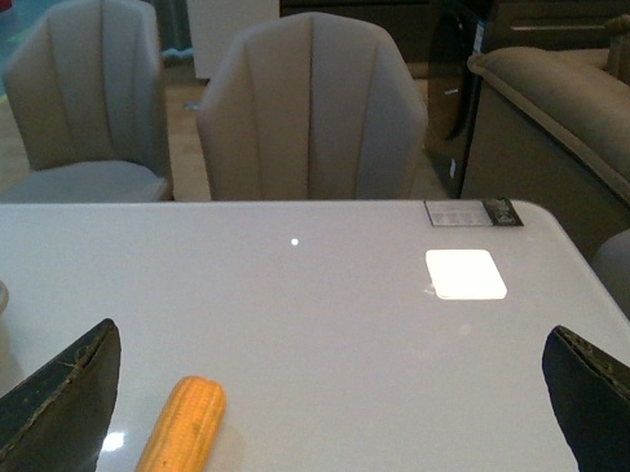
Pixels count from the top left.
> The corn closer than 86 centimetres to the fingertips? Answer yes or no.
yes
